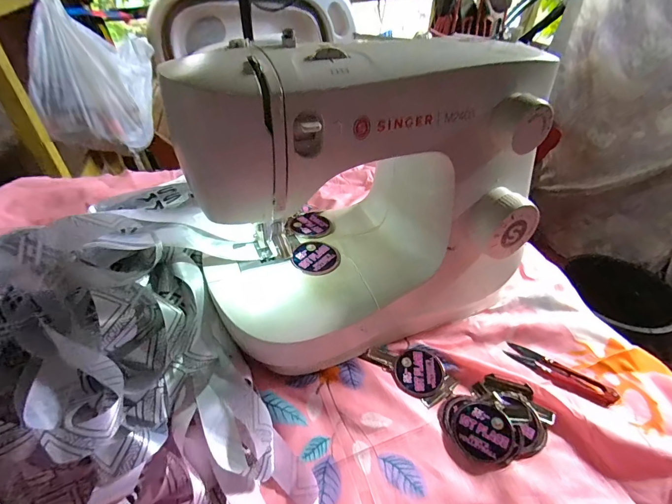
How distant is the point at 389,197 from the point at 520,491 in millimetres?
293

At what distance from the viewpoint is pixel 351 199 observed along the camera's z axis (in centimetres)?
62.9

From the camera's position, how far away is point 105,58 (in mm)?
1011

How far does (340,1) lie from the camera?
4.778 ft

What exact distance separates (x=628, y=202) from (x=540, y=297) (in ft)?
3.655

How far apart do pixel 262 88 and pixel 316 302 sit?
0.624 ft

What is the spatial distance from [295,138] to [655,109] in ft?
4.570

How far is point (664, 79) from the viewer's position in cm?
110.4

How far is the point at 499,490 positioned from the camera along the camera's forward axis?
0.952 ft

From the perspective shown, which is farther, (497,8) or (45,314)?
(497,8)

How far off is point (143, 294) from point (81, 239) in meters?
0.069

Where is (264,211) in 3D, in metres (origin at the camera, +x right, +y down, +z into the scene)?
(-0.061, -0.034, 0.308)

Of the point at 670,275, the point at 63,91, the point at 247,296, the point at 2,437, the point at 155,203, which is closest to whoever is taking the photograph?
the point at 2,437

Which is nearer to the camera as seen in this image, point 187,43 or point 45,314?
point 45,314

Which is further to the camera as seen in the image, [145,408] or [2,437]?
[145,408]

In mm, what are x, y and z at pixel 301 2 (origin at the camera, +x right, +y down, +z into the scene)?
(-136, -995, 1449)

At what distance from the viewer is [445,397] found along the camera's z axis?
1.164 ft

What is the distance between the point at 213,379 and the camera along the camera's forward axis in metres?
0.319

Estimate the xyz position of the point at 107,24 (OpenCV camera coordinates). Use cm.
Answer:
(-87.7, -87.3, 139.2)

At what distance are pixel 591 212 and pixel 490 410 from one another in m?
1.347

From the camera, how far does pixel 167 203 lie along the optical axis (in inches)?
15.83

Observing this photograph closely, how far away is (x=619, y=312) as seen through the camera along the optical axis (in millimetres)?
1144

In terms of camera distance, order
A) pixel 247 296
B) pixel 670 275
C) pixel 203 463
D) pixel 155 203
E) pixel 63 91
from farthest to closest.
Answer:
pixel 670 275
pixel 63 91
pixel 155 203
pixel 247 296
pixel 203 463
